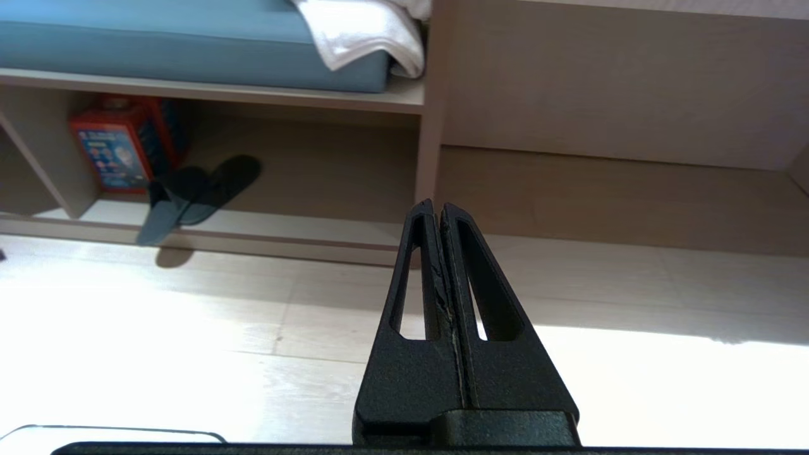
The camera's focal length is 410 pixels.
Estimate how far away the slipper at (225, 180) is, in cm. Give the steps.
Real span ≈ 25.7 cm
Endpoints: (180, 217), (255, 158)
Span in pixels = √((255 − 180)² + (217 − 158)²) = 95 px
Depth = focal length × real span ÷ span in pixels = 410 × 25.7 ÷ 95 = 110.9 cm
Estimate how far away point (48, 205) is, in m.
0.987
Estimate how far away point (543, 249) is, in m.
1.059
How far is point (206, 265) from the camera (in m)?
0.979
